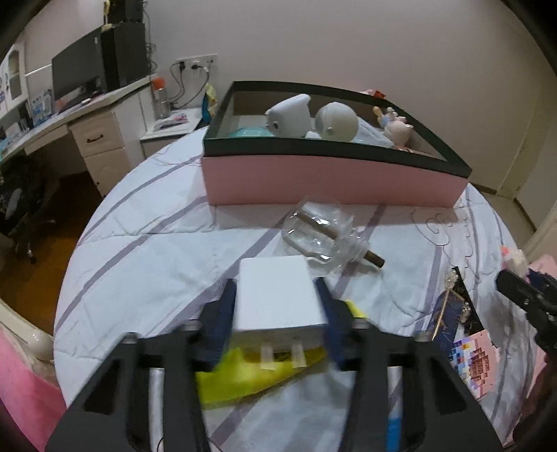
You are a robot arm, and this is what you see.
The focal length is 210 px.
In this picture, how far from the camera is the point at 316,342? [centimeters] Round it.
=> 9 centimeters
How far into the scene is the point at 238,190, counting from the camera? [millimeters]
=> 160 millimeters
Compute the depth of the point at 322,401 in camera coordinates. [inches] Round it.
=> 3 inches
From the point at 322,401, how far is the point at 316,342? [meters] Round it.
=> 0.04 meters
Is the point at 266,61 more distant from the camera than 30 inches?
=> yes
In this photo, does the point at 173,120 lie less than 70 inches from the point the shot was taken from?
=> yes
